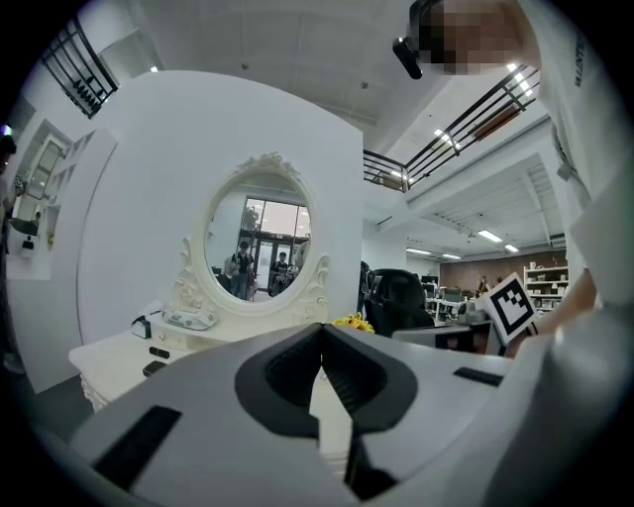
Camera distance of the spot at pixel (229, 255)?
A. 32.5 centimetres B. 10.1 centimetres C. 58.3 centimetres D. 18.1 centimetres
C

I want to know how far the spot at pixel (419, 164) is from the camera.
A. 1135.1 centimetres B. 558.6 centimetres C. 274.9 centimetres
C

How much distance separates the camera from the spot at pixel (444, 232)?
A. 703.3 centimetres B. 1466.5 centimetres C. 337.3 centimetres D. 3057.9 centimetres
C

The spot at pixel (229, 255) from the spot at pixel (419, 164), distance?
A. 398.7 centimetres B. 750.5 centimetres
A

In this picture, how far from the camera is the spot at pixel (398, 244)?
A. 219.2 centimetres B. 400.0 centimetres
B

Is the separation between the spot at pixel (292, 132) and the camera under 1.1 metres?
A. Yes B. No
A

